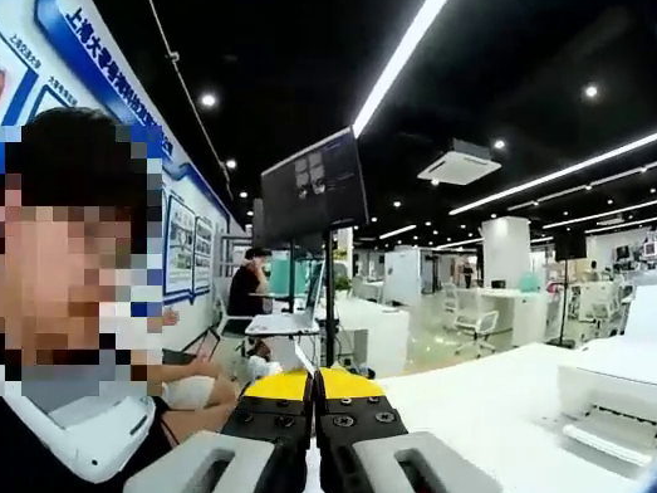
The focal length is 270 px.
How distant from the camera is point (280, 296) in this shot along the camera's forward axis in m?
1.788

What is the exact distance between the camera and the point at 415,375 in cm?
78.2

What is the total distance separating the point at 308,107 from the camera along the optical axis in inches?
106.88

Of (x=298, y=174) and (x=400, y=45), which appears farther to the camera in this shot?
(x=400, y=45)

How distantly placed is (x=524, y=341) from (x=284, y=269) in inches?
134.20

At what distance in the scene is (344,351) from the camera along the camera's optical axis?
94.49 inches

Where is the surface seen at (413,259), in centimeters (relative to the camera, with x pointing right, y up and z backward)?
(90.0, -13.7, -269.0)

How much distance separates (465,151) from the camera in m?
2.813

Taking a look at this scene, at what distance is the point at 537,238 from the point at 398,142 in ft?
15.566

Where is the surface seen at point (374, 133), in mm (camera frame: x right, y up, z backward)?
(608, 1439, -3149)

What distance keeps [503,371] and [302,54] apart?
8.495 ft

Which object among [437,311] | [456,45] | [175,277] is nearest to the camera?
[456,45]

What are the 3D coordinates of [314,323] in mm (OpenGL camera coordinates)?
(-52, -302, -1003)

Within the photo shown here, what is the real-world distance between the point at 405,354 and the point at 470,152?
8.113ft

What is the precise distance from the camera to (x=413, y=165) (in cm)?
389.6

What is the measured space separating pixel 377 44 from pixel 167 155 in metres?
2.321

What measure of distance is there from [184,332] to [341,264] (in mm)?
2336

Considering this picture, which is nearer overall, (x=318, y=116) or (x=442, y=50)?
(x=442, y=50)

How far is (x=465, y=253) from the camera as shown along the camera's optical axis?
16.162 feet

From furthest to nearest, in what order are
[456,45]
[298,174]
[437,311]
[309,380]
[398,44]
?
[437,311] → [456,45] → [398,44] → [298,174] → [309,380]

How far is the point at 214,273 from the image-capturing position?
14.631 feet

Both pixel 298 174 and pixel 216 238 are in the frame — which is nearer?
pixel 298 174

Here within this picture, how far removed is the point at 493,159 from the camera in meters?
2.933
